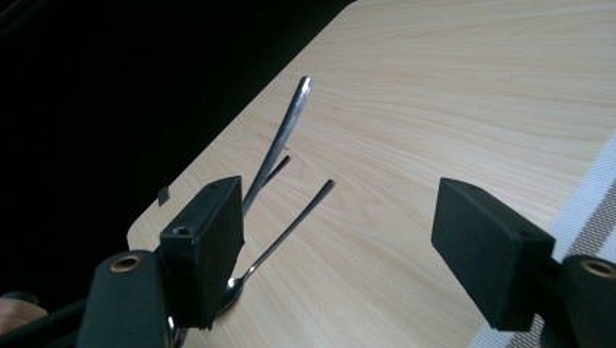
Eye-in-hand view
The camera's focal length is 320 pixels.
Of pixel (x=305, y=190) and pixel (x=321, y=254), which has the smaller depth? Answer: pixel (x=321, y=254)
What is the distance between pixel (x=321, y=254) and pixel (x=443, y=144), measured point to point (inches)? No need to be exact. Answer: 6 in
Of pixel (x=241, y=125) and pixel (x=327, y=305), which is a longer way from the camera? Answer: pixel (x=241, y=125)
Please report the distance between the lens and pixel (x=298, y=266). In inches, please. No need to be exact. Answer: 11 in
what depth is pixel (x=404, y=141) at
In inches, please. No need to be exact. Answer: 12 in
